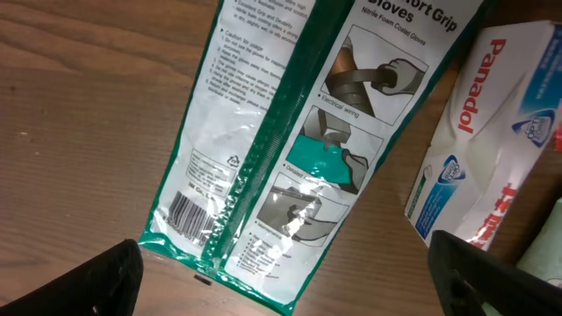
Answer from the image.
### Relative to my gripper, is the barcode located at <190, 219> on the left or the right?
left

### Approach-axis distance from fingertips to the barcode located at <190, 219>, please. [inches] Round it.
approx. 4 in

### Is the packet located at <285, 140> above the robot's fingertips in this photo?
yes

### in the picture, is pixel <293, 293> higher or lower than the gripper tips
lower

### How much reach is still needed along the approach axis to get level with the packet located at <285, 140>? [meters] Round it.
approx. 0.10 m

